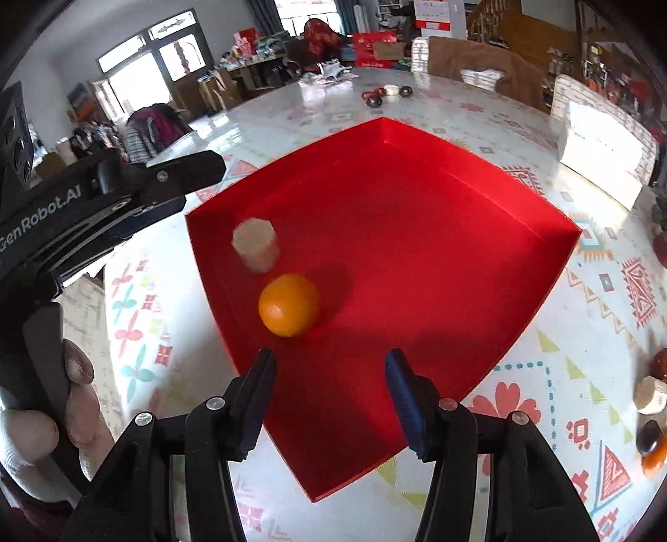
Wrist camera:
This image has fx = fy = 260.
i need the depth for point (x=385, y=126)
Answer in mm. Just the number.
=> 242
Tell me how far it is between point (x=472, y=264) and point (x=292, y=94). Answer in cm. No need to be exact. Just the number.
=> 61
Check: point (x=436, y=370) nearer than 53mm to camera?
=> no
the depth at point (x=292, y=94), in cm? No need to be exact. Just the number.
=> 50
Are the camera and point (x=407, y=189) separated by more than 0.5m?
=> no
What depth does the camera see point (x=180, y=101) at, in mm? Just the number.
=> 2996
